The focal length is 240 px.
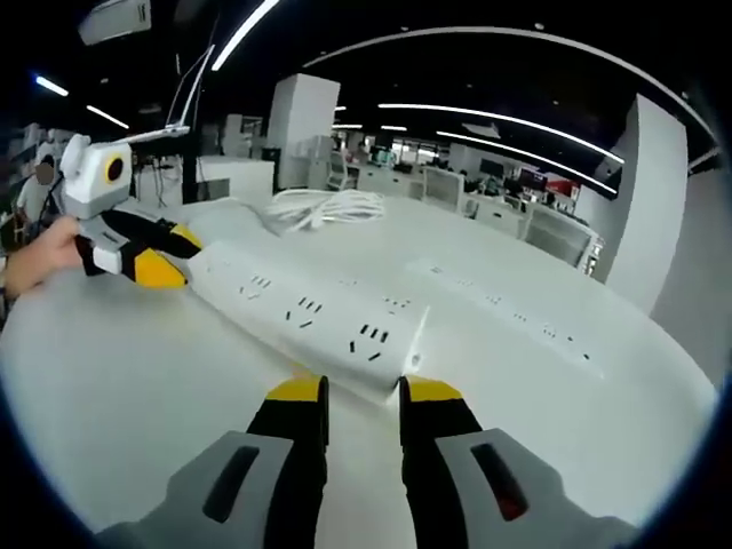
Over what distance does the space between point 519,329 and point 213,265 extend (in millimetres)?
307

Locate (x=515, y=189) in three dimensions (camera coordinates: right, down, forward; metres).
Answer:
(3.026, -1.702, 3.974)

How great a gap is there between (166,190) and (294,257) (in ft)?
5.579

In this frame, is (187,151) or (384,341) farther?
(187,151)

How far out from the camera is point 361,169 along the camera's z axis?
285.6 centimetres

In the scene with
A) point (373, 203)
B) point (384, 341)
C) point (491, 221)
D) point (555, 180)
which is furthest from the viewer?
point (555, 180)

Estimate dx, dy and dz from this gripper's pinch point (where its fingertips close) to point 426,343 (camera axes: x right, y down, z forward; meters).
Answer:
(0.037, -0.001, 0.054)

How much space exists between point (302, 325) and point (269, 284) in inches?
1.71

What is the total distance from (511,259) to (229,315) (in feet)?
1.621

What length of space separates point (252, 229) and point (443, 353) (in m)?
0.312

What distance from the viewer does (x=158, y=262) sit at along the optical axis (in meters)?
0.152

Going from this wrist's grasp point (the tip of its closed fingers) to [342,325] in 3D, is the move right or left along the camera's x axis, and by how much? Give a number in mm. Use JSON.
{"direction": "left", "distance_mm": 26}

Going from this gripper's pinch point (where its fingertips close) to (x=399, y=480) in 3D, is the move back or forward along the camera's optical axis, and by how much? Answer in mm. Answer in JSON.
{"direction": "back", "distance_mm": 43}

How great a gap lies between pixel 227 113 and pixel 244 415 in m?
6.176

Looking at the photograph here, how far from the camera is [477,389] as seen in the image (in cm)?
14.3

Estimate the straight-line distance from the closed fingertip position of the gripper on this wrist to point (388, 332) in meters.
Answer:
0.030

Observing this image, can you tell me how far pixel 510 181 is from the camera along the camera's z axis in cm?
398.3

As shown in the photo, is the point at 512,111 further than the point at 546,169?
No

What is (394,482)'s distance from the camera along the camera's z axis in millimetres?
84

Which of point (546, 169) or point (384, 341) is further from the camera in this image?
point (546, 169)

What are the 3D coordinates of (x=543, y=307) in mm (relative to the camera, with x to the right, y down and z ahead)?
(250, 46, 268)

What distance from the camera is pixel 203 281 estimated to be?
18.1 cm

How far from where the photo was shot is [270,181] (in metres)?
1.873

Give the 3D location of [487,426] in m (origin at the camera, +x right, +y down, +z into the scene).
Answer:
(0.077, 0.095, 0.115)

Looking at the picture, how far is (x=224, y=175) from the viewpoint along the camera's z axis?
1.612m

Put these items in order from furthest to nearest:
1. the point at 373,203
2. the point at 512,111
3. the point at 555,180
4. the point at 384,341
the point at 555,180, the point at 512,111, the point at 373,203, the point at 384,341

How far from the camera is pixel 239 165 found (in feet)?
5.433
